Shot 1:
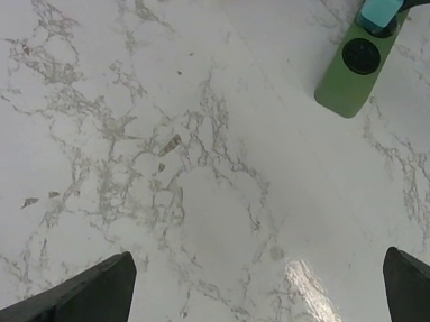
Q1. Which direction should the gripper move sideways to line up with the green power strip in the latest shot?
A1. Right.

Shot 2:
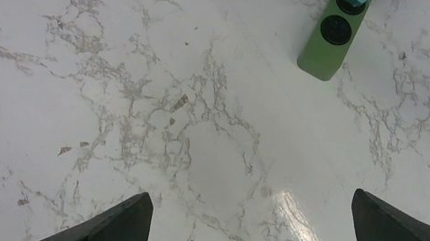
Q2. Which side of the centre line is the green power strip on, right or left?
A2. Right.

